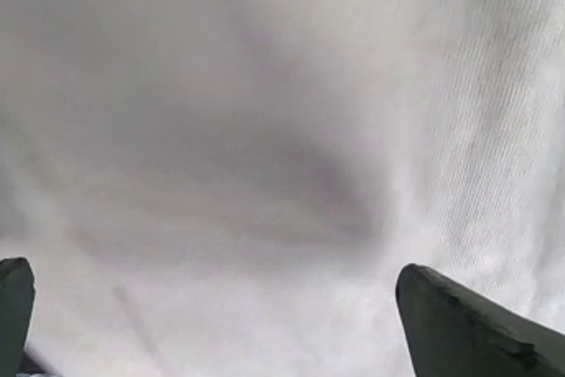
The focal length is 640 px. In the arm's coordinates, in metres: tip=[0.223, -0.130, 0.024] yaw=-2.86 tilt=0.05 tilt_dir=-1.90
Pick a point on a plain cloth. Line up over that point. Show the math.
Plain cloth: at (238, 89)
Going straight down, the gripper lands at: (213, 222)
Error right in the image ~ 0.005 m
Error up in the image ~ 0.044 m
Image right, in the arm's axes = (cos(yaw), sin(yaw)) = (cos(-2.86), sin(-2.86)) = (-0.961, -0.278)
Image up, in the arm's axes = (-sin(yaw), cos(yaw)) = (0.278, -0.961)
Move = error right * image right + error up * image up = 0.005 * (-0.961, -0.278) + 0.044 * (0.278, -0.961) = (0.007, -0.044) m
Target = tip + move = (0.223, -0.130) + (0.007, -0.044) = (0.230, -0.174) m
Distance to move = sqrt(0.007**2 + (-0.044)**2) = 0.045 m
Lined up before the move (within 0.02 m)? 0.045 >= 0.02, so no
